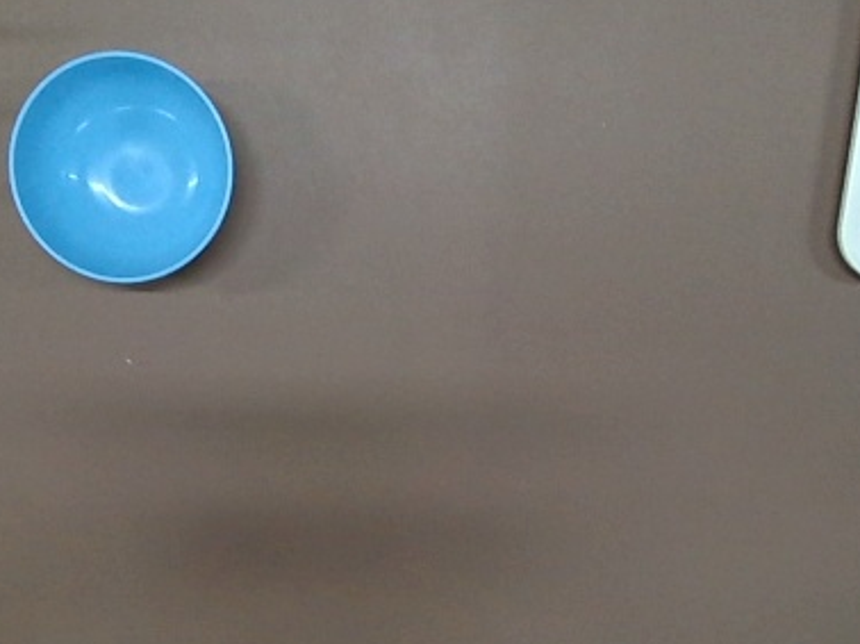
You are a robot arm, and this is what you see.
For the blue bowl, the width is 13.5 cm.
